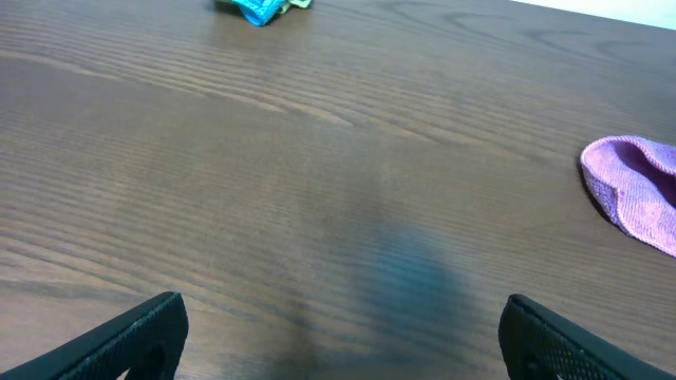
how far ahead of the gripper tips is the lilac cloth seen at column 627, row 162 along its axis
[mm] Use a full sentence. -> Along the gripper's pointing direction, the lilac cloth seen at column 627, row 162 lies ahead of the fingertips by 217 mm.
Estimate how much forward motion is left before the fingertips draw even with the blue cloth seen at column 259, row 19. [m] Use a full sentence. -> The approach-axis offset between the TCP and the blue cloth seen at column 259, row 19 is 0.352 m.
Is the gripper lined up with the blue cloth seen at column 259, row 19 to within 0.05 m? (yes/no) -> No
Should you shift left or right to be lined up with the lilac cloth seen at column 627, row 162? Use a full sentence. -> Aligning the TCP with the lilac cloth seen at column 627, row 162 requires a shift to the right.
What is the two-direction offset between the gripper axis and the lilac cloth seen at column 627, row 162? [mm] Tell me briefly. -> Shift 259 mm to the right and 39 mm down.
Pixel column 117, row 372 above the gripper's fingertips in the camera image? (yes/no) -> No.
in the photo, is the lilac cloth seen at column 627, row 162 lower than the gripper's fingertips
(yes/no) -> No.
